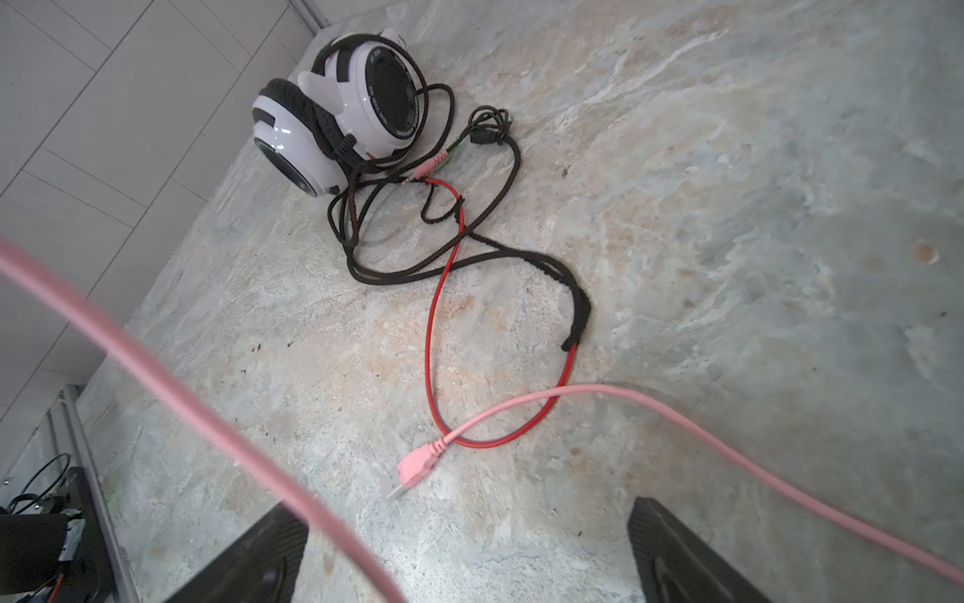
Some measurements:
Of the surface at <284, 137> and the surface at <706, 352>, the surface at <706, 352> is lower.
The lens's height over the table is 0.194 m.
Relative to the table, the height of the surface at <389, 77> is 0.062 m.
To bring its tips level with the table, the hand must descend 0.099 m.
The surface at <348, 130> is 0.065 m above the table.
